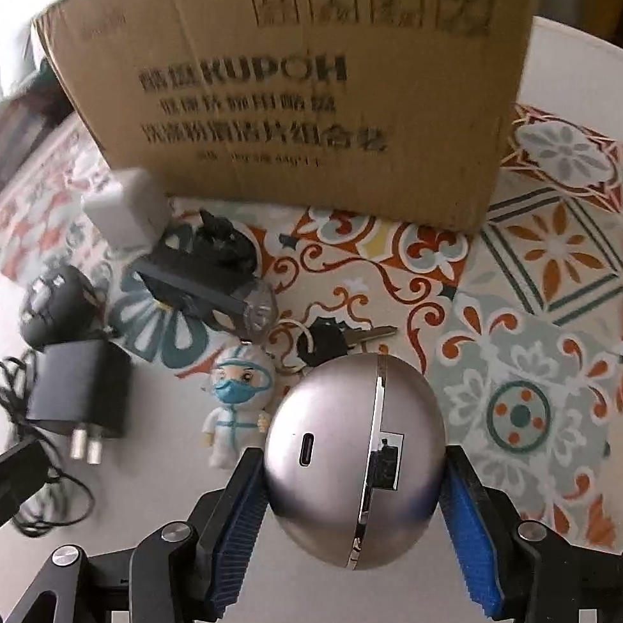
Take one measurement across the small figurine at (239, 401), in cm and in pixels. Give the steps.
True size ≈ 5.2 cm
Edge pixels: (229, 469), (249, 343)
Size in the image = √((249 − 229)² + (469 − 343)²) = 128 px
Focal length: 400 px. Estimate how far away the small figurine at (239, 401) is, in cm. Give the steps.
Depth = focal length × true size / size in the image = 400 × 5.2 / 128 = 16.2 cm
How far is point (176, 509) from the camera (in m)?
0.154
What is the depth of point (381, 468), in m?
0.098
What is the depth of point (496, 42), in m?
0.092
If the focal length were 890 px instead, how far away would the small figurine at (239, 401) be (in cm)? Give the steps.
Depth = focal length × true size / size in the image = 890 × 5.2 / 128 = 36.2 cm
